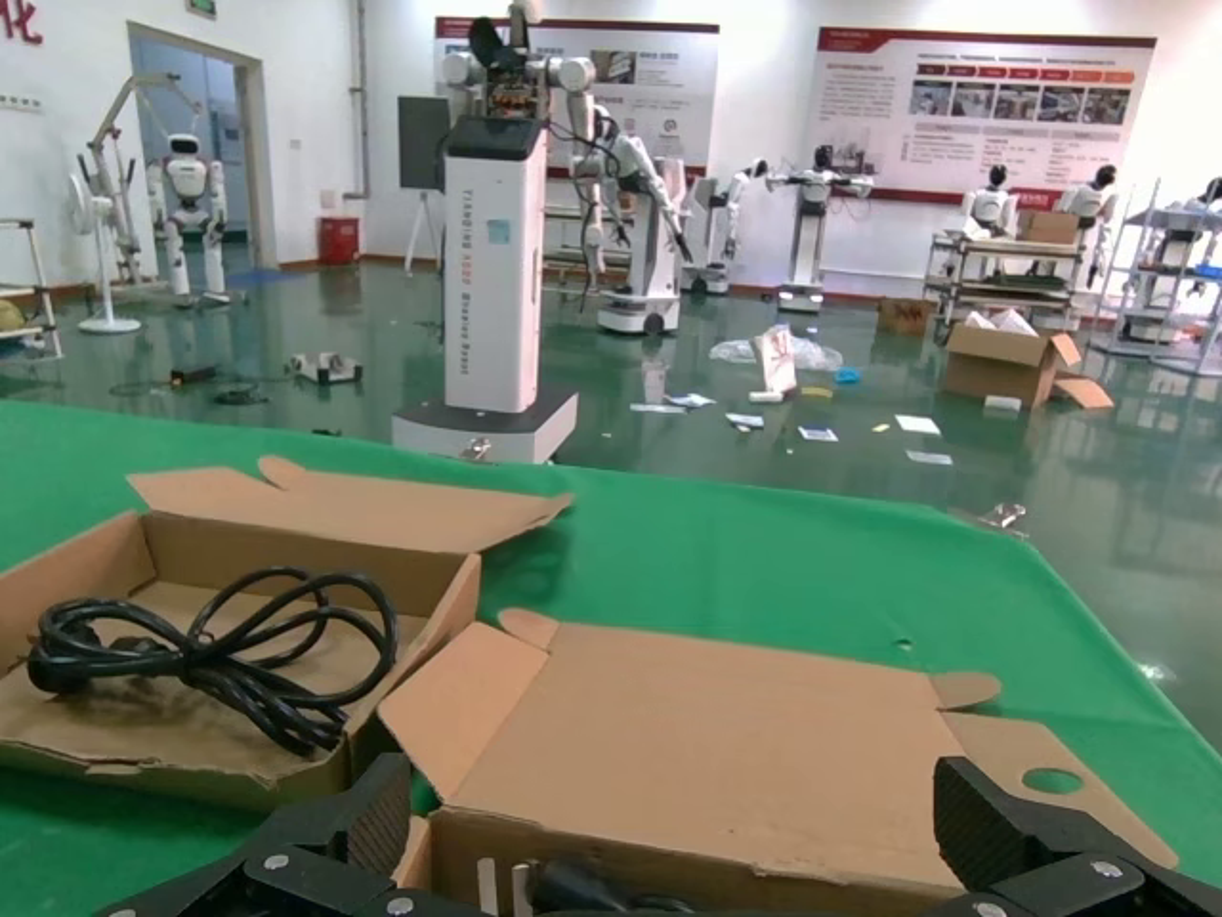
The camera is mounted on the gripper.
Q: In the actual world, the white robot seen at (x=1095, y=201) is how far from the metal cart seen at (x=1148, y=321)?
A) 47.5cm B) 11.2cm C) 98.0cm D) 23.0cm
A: C)
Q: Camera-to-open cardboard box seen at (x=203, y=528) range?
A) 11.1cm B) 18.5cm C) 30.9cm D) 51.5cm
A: D)
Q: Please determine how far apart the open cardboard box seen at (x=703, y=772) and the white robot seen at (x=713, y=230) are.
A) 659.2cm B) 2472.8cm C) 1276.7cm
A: A)
